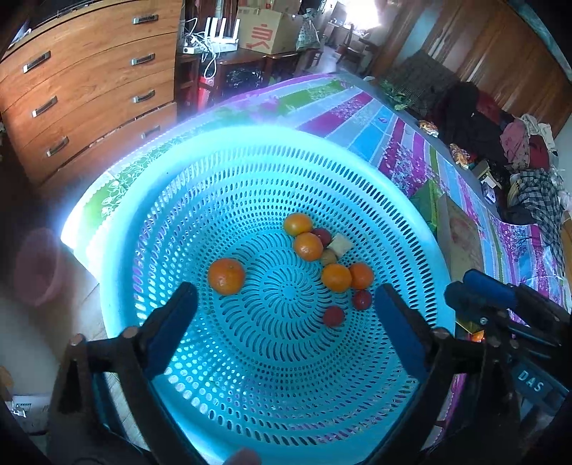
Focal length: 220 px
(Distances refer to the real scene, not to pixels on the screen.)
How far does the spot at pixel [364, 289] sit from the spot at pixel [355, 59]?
4607 mm

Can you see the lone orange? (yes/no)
yes

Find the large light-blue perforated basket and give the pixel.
[250, 386]

